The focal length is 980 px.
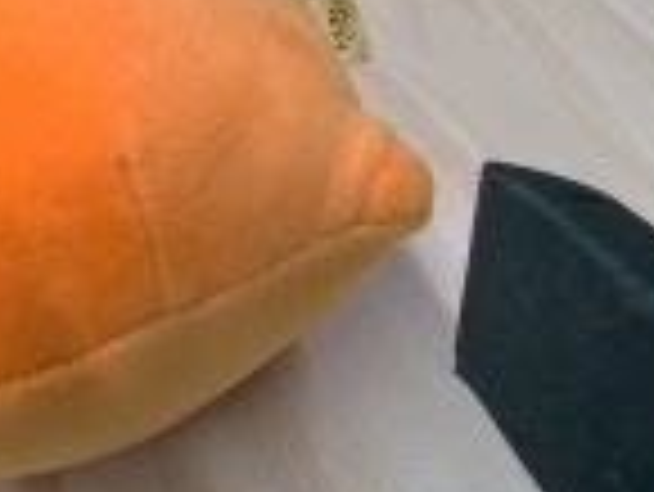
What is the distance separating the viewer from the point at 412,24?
0.948 feet

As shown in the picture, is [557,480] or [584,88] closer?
[557,480]

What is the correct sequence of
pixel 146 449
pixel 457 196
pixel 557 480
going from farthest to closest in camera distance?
pixel 457 196 > pixel 146 449 > pixel 557 480

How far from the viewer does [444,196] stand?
24.9 cm

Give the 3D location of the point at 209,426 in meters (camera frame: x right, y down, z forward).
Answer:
(-0.025, 0.037, 0.208)

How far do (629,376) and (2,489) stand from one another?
146 mm

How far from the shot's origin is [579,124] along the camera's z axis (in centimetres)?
26.6

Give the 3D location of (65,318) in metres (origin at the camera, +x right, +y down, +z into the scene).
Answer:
(-0.038, 0.011, 0.140)

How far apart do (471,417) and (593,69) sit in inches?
4.41

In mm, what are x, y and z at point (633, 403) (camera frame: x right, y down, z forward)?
(23, 12, 86)

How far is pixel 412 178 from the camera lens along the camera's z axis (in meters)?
0.169

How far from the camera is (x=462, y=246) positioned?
0.240m

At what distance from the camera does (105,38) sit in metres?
0.144

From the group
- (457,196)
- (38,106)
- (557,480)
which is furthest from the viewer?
(457,196)

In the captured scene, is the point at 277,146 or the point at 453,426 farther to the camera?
the point at 453,426

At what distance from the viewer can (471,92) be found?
272 mm

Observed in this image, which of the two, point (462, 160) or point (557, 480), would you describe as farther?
point (462, 160)

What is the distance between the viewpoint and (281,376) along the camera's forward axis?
0.708ft

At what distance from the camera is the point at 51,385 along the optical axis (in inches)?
5.59

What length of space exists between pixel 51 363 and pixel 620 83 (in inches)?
7.34

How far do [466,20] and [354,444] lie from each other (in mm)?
137

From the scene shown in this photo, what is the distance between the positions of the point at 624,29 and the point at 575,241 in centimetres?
21.4
